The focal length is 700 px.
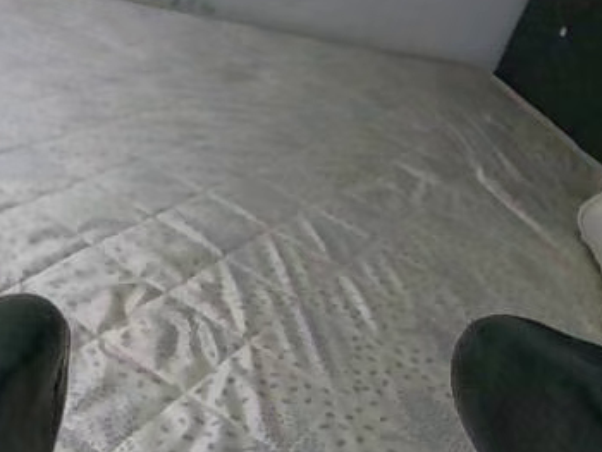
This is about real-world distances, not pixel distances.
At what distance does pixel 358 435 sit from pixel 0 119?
58.2 cm

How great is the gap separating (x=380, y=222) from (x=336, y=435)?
1.314 feet

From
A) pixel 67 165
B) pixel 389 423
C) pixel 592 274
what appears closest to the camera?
pixel 389 423

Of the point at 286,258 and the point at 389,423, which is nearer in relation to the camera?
the point at 389,423

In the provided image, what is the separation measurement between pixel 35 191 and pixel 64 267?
0.438ft

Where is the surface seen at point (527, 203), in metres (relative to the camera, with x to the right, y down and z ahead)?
(0.353, -0.032, 1.165)

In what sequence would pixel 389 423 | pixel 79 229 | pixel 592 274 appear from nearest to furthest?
pixel 389 423 < pixel 79 229 < pixel 592 274

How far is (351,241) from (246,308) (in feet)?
0.727

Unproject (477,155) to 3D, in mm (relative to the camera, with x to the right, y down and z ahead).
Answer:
(298, -118, 1265)

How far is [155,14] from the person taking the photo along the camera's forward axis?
1.359 m

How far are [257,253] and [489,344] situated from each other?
68.7 centimetres

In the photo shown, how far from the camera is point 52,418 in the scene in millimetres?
92

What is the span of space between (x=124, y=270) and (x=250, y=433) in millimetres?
222

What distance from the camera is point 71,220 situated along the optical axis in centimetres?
72.3

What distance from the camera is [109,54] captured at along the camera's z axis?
1129 mm

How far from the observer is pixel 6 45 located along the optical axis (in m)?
1.030

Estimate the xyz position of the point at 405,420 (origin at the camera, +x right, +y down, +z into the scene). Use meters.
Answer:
(0.093, 0.176, 0.635)

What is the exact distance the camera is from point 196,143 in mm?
962

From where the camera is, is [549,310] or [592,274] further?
[592,274]

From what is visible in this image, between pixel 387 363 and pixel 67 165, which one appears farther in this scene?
pixel 67 165

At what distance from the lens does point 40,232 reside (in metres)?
0.689

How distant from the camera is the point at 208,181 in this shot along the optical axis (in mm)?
885

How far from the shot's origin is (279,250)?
0.802m
